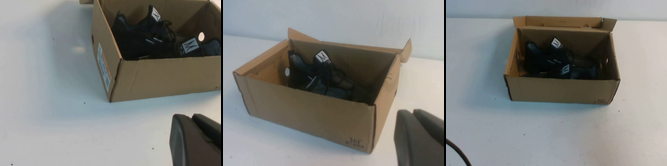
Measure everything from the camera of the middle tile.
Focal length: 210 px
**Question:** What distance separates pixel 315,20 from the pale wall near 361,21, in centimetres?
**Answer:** 18.6 cm

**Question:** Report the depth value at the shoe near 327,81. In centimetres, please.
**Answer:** 49.3 cm

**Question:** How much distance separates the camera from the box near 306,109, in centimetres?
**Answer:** 42.4 cm

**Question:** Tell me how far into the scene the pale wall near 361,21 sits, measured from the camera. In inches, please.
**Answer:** 29.0 in

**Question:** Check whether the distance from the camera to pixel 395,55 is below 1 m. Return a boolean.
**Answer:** true

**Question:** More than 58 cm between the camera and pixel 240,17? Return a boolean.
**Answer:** true

